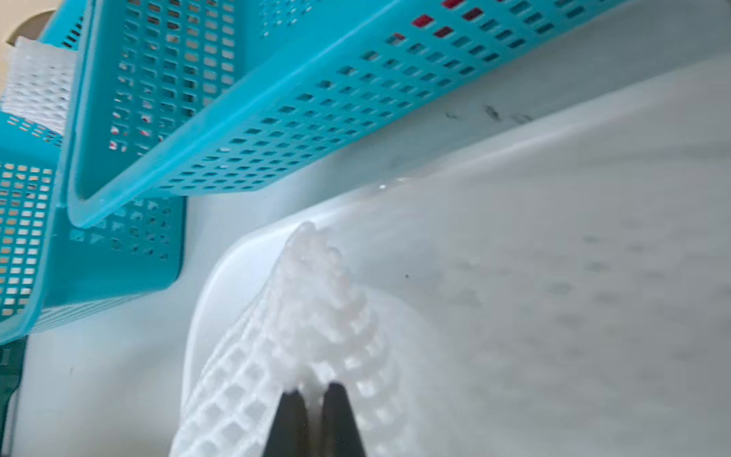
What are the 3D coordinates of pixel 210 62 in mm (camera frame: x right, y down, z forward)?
(-111, -112, 304)

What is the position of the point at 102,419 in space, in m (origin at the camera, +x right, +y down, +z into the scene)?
(-0.219, 0.145, 0.376)

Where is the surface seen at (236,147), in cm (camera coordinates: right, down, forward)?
(-5.7, -3.4, 19.4)

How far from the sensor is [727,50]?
150mm

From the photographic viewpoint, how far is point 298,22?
0.291m

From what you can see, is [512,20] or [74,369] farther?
[74,369]

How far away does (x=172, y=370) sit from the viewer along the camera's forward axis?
31.9 centimetres

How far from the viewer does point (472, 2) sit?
130 millimetres

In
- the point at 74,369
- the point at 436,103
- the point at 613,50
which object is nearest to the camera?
the point at 613,50

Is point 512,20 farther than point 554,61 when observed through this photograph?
No

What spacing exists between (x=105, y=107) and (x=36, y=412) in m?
0.389

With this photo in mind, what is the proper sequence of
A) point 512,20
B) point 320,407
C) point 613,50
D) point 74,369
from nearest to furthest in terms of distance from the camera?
point 320,407 → point 512,20 → point 613,50 → point 74,369

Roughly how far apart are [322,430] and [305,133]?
0.135 meters

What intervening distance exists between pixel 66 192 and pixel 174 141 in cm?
12.9

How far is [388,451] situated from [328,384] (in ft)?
0.072

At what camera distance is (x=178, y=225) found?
334mm

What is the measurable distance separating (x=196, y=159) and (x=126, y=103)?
134 mm

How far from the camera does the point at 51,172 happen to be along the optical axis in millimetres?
534

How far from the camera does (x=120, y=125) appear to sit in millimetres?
251

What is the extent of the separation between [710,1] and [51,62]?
371 millimetres

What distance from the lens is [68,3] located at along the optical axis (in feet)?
1.082

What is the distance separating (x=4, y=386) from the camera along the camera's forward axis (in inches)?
20.40

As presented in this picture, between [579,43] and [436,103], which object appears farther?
[436,103]
